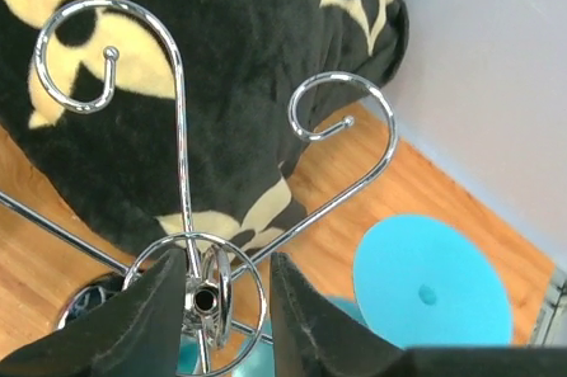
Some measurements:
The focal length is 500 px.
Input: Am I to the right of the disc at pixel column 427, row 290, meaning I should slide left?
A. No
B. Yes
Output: A.
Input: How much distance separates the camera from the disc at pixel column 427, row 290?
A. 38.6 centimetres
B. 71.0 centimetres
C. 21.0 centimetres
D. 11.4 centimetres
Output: C.
